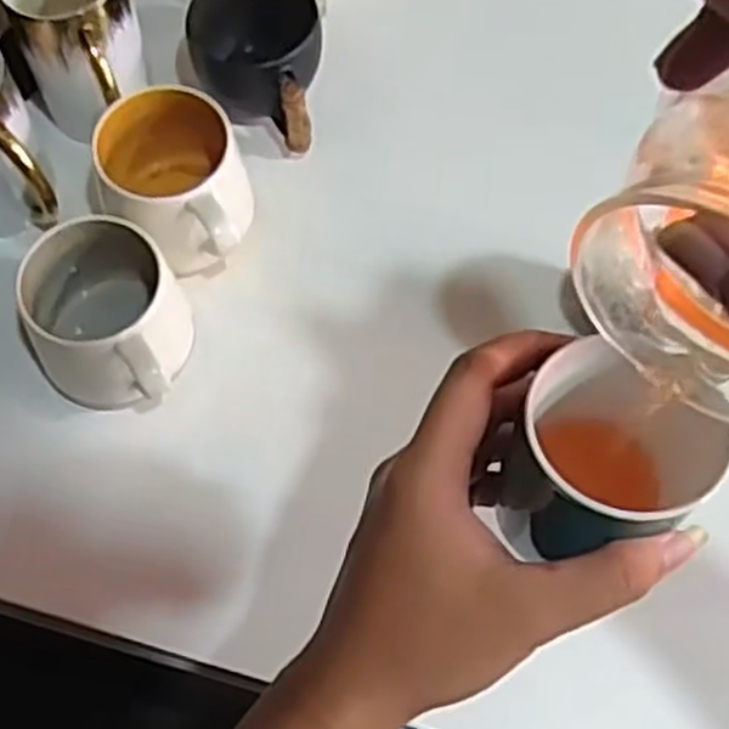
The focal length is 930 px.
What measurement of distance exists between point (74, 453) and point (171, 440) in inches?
2.24

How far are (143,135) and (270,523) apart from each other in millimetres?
251

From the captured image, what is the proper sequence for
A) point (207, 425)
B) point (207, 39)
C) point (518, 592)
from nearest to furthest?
point (518, 592) < point (207, 425) < point (207, 39)

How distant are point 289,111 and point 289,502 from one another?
235mm

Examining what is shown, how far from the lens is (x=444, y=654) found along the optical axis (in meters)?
0.292

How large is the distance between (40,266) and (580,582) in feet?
1.127

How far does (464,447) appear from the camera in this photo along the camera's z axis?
12.02 inches

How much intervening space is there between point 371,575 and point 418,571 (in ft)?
0.057

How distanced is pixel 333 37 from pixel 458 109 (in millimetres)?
101

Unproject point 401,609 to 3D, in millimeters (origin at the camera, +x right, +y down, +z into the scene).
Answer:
(12, 79, 294)

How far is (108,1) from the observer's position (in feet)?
1.814

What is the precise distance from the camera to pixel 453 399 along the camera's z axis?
309 millimetres

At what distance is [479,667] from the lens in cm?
29.3

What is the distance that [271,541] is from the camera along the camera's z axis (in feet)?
1.636

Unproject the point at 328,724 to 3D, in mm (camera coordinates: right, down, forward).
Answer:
(-12, 117, 290)

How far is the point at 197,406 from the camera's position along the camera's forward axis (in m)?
0.545

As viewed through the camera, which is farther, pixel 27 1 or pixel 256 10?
pixel 256 10

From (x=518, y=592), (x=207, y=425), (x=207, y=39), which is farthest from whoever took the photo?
(x=207, y=39)

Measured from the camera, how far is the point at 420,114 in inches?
24.40

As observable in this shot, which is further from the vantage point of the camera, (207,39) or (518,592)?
(207,39)

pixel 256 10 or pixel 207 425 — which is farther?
pixel 256 10

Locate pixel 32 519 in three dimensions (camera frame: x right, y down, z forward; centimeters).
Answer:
(-19.0, 8.8, 51.3)

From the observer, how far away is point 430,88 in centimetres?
62.7
